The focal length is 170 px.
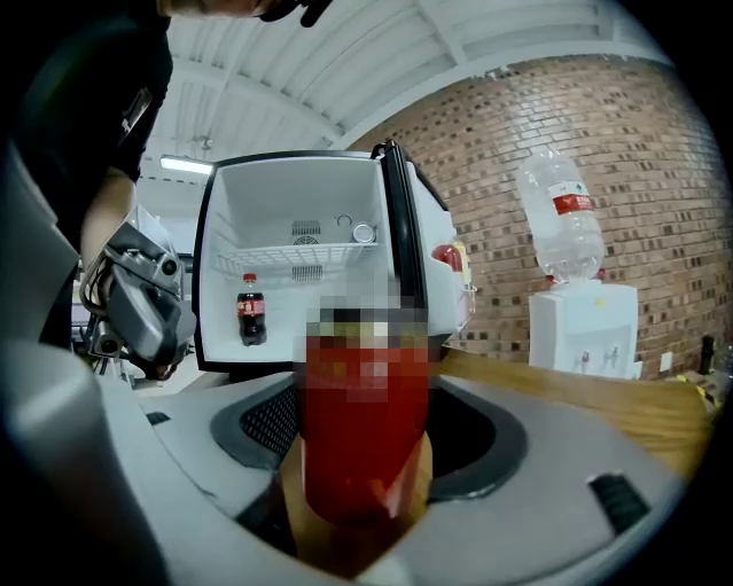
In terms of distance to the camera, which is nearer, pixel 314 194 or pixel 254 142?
pixel 314 194

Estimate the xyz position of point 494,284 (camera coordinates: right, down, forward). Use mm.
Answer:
(695, -40, 812)

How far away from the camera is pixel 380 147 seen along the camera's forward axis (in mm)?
331

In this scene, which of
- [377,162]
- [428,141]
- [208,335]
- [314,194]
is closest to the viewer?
[208,335]

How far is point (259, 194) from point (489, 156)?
1220 mm

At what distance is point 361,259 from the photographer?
1.500 ft

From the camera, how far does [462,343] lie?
92.9cm

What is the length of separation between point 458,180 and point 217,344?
1.344m

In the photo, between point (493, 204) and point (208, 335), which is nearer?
point (208, 335)

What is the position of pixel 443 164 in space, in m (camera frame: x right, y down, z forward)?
(0.515, -0.855, 0.937)

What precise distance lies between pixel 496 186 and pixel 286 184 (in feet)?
3.497

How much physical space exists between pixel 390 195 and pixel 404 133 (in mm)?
1343

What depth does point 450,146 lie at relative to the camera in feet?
2.903

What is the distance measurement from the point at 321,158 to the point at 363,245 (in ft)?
0.744

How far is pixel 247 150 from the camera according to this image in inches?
65.32

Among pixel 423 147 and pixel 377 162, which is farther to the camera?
pixel 423 147

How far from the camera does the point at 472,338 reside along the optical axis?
2.933 feet

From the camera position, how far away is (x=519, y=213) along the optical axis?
694 mm

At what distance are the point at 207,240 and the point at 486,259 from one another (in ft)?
3.747

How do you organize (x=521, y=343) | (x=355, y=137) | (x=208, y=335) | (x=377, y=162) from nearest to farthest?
(x=208, y=335), (x=377, y=162), (x=521, y=343), (x=355, y=137)

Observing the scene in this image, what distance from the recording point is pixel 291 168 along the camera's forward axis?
1.098 ft

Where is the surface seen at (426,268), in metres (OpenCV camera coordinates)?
(0.112, -0.045, 0.314)

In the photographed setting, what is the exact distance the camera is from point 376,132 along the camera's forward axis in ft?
4.173
